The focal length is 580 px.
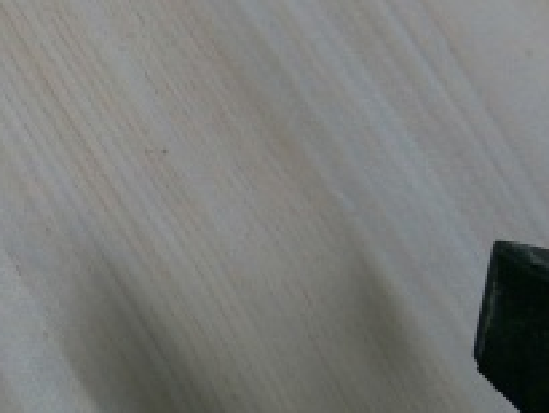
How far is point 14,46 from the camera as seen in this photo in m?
0.127

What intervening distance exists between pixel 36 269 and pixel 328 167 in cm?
6.7

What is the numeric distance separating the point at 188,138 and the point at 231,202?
0.056 feet

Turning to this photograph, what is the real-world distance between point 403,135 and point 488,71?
23 mm

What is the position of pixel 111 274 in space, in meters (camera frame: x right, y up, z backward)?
(-0.035, -0.015, -0.122)

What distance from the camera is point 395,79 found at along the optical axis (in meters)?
0.134

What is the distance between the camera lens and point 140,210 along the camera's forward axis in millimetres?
124

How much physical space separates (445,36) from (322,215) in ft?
0.158

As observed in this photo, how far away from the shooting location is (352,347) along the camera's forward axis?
0.124m

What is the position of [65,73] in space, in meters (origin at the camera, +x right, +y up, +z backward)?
(-0.047, 0.030, -0.127)

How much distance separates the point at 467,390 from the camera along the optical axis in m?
0.125

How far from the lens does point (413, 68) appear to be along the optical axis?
0.134 m

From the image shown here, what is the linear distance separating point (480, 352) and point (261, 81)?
0.070 m

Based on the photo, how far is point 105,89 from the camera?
12.8 centimetres

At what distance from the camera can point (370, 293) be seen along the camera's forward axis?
0.126m

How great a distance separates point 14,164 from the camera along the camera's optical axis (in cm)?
12.3

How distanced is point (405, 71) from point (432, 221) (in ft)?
0.109

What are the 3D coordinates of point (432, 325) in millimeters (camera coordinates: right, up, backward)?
(32, -25, -126)
